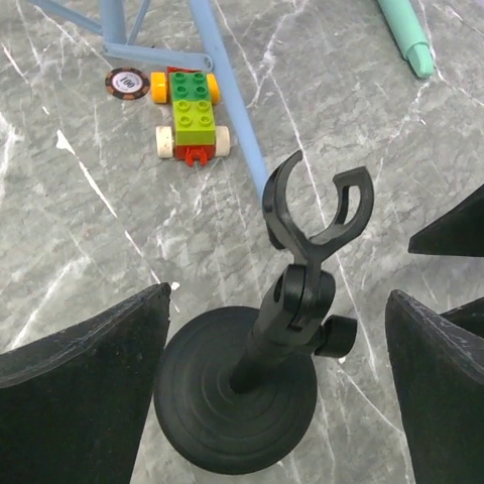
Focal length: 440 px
As viewed by the camera, the light blue music stand at pixel (118,42) sits, relative to the gripper fingers, on the left.
Increasing the gripper's distance from the small round chip requires a lateral move to the right.
